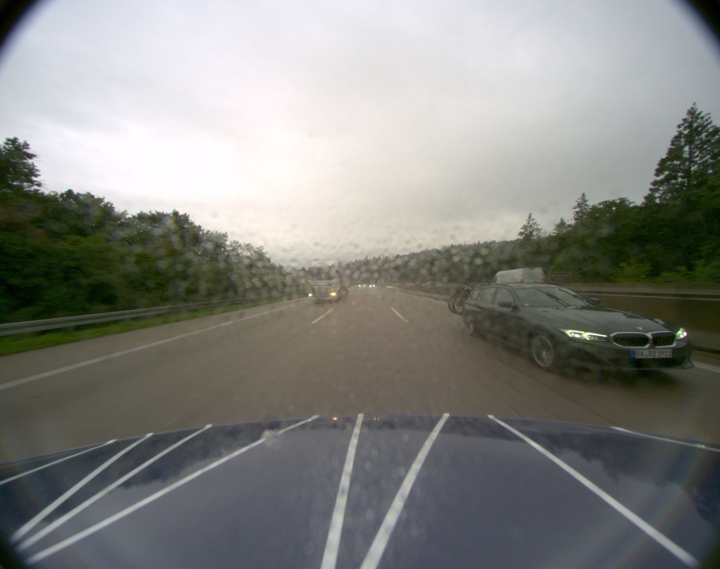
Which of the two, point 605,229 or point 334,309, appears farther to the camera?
point 605,229

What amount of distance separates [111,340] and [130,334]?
3.30ft

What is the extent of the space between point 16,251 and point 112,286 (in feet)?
10.0

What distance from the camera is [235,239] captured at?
72189 mm

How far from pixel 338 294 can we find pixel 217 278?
11095mm

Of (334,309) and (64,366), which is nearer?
(64,366)

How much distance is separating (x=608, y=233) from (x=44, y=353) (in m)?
67.5

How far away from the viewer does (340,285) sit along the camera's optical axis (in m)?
24.8

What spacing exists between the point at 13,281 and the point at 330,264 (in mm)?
16333

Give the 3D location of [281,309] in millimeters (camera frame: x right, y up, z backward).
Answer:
(-5790, -1582, -18238)

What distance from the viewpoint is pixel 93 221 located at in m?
37.6

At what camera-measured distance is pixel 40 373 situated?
5.29m

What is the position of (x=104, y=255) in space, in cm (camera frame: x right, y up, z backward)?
(-1406, 173, -1384)

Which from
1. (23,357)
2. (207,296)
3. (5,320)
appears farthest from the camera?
(207,296)

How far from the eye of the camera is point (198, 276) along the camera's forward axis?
2013 cm

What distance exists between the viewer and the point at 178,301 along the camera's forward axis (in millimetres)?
17473

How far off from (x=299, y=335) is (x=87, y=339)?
7233mm

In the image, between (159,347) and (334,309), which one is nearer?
(159,347)

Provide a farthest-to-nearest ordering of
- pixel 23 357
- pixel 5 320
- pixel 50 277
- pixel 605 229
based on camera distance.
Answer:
pixel 605 229, pixel 50 277, pixel 5 320, pixel 23 357

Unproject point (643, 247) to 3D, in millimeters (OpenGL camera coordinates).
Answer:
(64146, 9154, -57582)

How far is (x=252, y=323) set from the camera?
11.7 meters

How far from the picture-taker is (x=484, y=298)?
861 cm

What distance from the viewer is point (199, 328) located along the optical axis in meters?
10.7
